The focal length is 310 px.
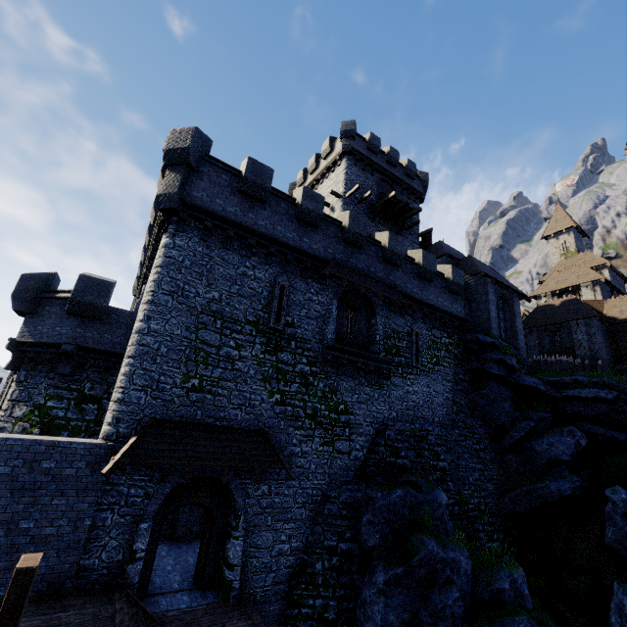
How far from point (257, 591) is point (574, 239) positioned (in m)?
51.6

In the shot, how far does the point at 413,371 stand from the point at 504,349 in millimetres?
9258

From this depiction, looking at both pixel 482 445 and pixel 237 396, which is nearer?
pixel 237 396

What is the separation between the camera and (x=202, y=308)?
12.7 metres

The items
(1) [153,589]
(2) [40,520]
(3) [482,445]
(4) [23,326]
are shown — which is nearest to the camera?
(2) [40,520]

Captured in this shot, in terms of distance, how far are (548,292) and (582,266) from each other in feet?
14.8

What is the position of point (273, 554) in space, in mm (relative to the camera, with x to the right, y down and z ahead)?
(-1515, 9220, 11969)

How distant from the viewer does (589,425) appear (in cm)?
1994

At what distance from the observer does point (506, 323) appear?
25.9 metres

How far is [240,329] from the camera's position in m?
13.4

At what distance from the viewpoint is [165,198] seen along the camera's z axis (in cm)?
1274

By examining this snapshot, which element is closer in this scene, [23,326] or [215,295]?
[215,295]

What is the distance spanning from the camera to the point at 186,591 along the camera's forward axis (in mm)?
11031

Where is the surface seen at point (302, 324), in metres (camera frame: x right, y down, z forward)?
(-0.54, 0.54, 15.09)

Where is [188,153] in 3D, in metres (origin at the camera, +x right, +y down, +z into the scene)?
(-5.19, -6.65, 13.02)

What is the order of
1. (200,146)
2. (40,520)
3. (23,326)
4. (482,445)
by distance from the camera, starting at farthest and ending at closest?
(482,445)
(23,326)
(200,146)
(40,520)

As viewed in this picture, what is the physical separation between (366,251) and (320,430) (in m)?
10.1

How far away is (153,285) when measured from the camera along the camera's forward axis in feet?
39.6

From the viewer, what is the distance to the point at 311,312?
15539 millimetres

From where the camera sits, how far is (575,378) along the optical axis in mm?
21391

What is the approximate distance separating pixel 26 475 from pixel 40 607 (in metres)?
3.25

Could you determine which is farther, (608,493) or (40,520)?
(608,493)

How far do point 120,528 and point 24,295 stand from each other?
11.7 metres
